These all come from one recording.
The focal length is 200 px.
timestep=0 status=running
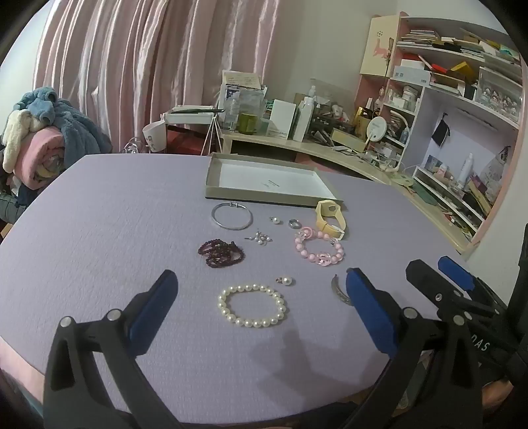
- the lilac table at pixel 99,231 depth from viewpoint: 24.6 cm
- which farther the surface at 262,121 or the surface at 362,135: the surface at 362,135
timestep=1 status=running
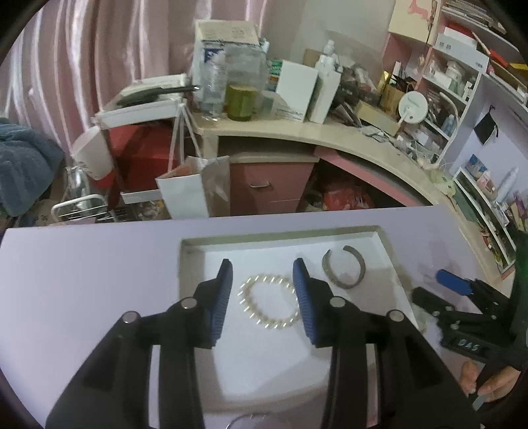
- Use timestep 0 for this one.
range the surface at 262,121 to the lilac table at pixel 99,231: 84.8 cm
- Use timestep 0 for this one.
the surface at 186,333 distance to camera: 17.3 cm
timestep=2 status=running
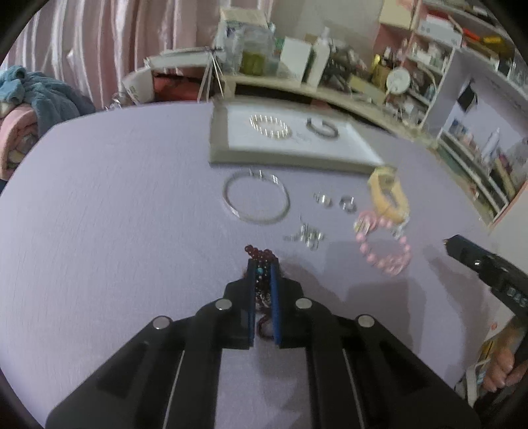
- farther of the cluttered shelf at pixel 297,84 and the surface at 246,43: the cluttered shelf at pixel 297,84
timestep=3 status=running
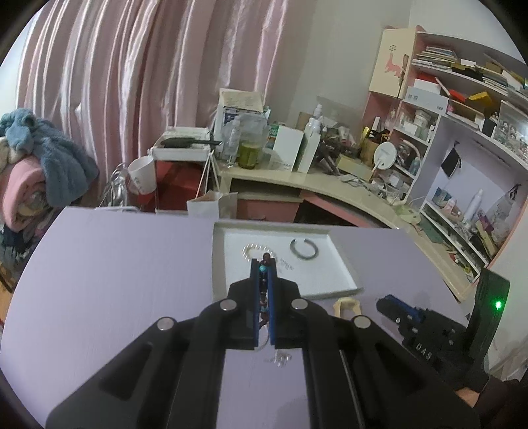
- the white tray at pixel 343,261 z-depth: 44.4 cm
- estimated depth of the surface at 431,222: 77.3 cm
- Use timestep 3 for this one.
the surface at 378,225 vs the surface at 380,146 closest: the surface at 378,225
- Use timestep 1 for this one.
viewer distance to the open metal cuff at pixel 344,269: 25.5 cm
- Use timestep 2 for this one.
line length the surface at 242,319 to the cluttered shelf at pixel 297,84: 84.6 cm
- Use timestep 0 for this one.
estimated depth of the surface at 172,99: 94.2 cm
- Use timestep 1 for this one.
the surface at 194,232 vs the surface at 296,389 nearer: the surface at 296,389
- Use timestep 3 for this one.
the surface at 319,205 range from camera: 88.1 cm
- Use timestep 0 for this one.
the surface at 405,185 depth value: 81.9 cm
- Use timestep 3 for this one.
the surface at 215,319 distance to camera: 6.6 cm
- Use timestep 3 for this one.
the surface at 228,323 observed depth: 6.8 cm
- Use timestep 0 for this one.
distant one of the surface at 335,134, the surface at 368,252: the surface at 335,134
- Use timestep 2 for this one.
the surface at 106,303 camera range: 11.4 cm
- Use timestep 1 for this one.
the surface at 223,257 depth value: 23.7 cm
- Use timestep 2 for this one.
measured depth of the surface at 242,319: 6.7 cm
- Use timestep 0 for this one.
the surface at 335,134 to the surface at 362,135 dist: 23.7 cm
